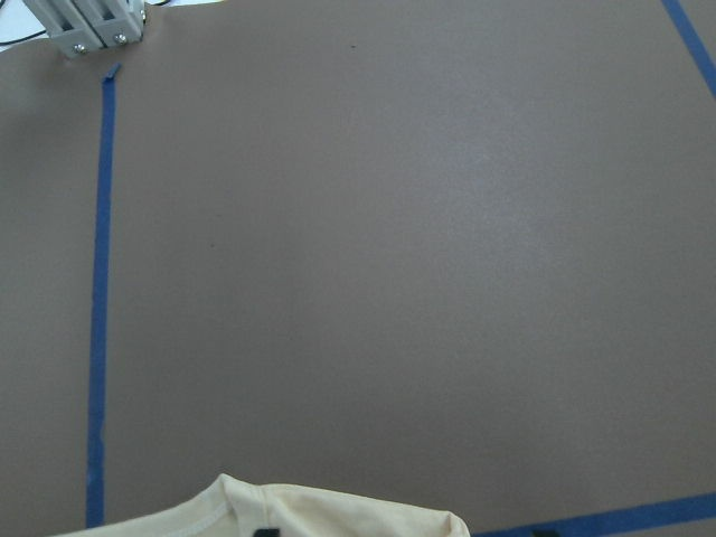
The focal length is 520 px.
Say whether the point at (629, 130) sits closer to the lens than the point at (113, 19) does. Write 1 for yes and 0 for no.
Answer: 1
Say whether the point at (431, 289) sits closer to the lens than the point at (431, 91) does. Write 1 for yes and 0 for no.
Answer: 1
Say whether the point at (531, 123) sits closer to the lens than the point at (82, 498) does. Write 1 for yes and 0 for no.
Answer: 0
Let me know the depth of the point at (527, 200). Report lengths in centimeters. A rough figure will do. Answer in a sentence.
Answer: The depth is 31 cm.
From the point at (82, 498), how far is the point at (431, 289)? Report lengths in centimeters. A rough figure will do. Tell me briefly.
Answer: Around 22 cm, point to point.
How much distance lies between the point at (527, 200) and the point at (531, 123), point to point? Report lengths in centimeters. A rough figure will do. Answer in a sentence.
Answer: They're about 6 cm apart.
